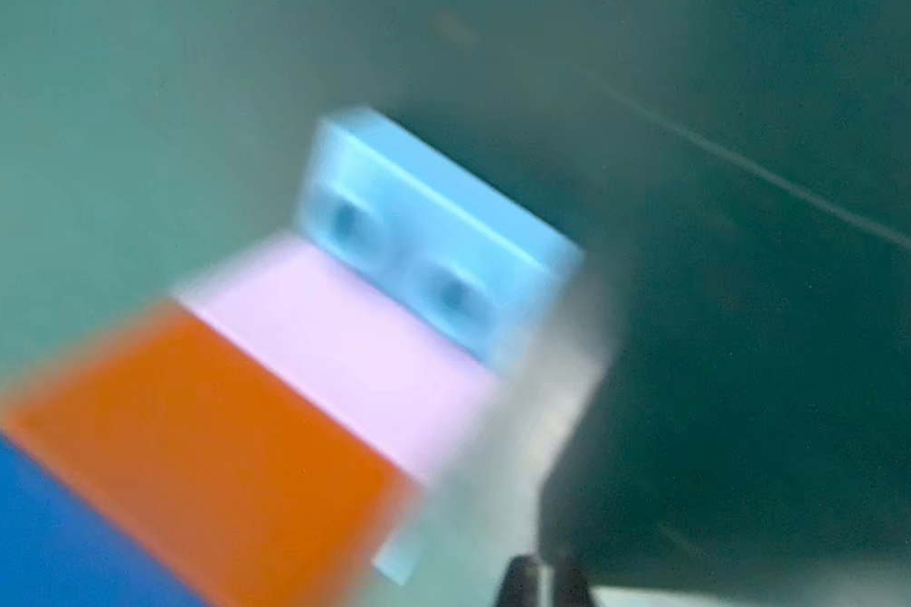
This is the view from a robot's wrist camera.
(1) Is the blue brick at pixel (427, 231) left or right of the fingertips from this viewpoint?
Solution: left
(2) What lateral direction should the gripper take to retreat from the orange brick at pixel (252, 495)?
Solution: right
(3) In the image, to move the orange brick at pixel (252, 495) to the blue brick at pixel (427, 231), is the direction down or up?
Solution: up
